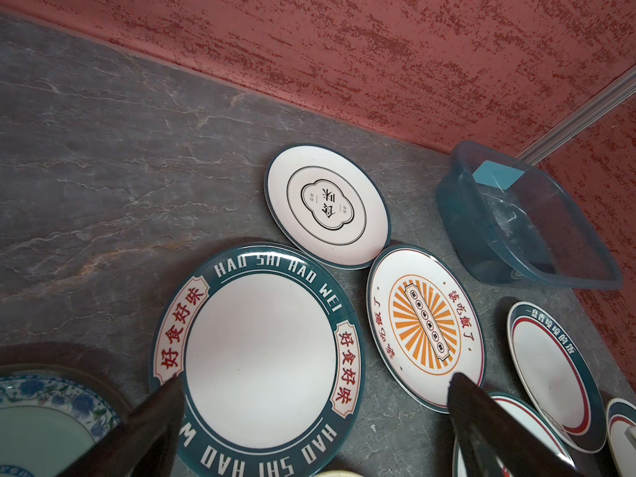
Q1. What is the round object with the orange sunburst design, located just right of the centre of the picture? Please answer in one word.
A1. Plate

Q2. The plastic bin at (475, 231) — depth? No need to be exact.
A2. 40 cm

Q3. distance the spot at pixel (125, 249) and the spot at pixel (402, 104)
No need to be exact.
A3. 50 cm

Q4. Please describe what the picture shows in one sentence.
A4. The picture shows several decorated plates, some bearing Chinese characters, and a translucent blue plastic container on a dark grey marbled surface beside a reddish textured wall, with dark gripper fingers visible at the lower edge.

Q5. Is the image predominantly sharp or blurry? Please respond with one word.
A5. Sharp

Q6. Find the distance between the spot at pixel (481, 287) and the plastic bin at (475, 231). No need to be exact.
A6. 10 cm

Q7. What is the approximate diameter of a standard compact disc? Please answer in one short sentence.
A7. A standard compact disc is approximately 12 centimetres in diameter.

